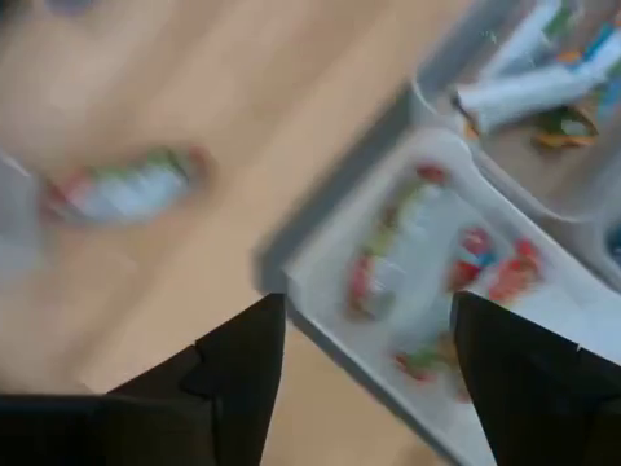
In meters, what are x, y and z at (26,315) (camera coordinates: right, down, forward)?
(-0.237, 0.069, 0.349)

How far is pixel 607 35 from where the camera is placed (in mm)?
279

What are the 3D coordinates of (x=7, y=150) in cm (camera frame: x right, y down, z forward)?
(-24.6, -6.6, 34.0)

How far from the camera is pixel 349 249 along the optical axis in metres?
0.31

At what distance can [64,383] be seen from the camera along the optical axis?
34.6 centimetres

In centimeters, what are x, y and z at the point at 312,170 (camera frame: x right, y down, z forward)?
(0.2, -4.9, 33.2)

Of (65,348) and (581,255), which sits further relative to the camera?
(65,348)

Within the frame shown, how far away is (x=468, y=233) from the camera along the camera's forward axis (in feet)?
0.97

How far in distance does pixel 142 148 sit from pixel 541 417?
34.1 cm

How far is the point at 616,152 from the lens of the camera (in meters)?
0.31

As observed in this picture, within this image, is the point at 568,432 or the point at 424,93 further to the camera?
the point at 424,93

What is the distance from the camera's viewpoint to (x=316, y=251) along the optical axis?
1.079ft

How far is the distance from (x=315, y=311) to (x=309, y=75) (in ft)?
0.61

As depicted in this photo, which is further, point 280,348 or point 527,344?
point 280,348

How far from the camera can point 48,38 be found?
35.0cm

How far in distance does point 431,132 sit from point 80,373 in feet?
1.08

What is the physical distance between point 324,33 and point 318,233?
0.523 feet

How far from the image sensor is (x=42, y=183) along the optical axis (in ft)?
1.13

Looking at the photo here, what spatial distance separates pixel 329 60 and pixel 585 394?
1.043 feet

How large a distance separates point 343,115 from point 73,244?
245 mm

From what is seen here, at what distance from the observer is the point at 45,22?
351mm

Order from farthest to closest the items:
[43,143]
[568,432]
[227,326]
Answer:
1. [43,143]
2. [227,326]
3. [568,432]

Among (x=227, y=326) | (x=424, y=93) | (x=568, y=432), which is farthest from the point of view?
(x=424, y=93)
